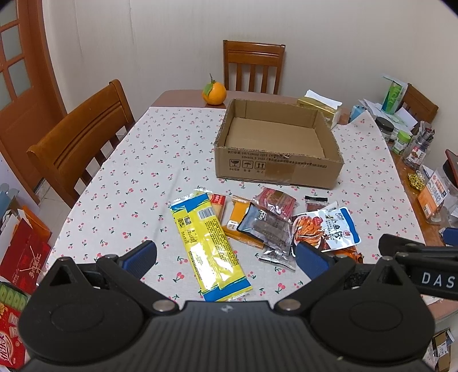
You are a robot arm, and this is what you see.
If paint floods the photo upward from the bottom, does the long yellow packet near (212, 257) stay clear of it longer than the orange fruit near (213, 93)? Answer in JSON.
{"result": "no"}
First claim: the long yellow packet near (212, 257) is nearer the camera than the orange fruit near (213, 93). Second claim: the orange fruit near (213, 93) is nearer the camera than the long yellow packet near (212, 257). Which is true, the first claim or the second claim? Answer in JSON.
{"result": "the first claim"}
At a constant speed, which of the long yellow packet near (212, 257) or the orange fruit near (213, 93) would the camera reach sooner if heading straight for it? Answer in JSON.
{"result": "the long yellow packet"}
